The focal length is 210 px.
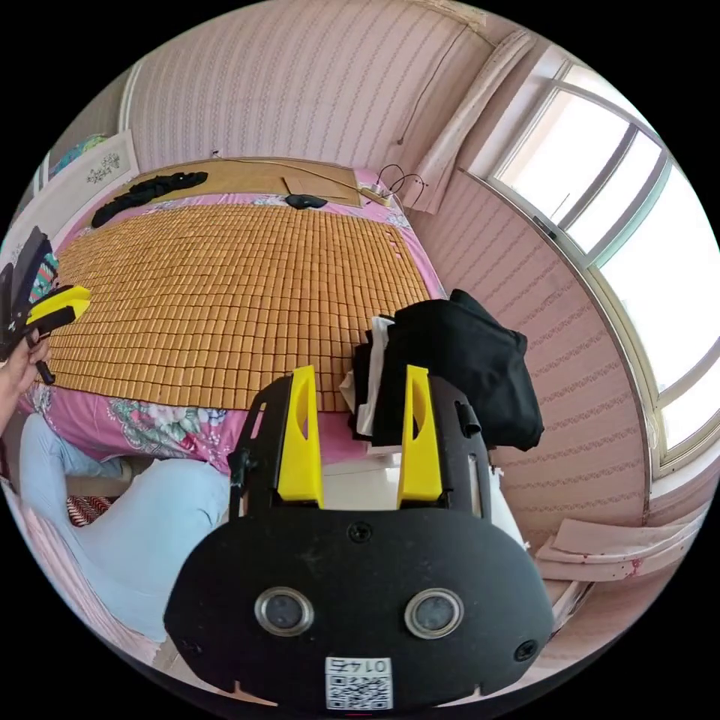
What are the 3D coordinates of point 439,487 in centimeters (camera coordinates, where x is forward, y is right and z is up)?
(5.8, 2.6, -3.8)

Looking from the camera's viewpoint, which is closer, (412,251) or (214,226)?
(214,226)

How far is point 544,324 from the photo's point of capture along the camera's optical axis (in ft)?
2.30

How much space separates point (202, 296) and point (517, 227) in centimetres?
135.9

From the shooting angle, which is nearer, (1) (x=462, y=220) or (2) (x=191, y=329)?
(2) (x=191, y=329)

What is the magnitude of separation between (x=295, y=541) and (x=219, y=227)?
35.39 inches

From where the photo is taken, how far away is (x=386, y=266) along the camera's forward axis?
682mm

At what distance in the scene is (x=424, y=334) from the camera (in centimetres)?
32.0

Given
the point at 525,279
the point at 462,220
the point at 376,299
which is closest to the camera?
the point at 376,299

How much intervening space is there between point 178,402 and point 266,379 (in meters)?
0.20

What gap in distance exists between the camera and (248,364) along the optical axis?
40.9 centimetres

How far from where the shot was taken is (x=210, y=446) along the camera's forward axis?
1.087 ft

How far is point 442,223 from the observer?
51.01 inches

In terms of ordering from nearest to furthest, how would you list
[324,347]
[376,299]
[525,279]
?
[324,347], [376,299], [525,279]

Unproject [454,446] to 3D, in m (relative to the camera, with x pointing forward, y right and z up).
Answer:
(0.070, 0.036, -0.030)

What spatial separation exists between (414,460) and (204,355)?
478 millimetres

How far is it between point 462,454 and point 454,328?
0.28 m

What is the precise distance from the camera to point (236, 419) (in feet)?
1.19

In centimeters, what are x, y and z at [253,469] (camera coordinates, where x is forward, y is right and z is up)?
(6.4, -3.7, -3.6)

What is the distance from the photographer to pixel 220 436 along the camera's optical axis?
34.3 cm

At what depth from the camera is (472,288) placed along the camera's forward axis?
1.11m

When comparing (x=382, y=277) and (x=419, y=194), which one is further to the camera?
(x=419, y=194)

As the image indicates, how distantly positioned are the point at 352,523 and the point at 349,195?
1310 millimetres
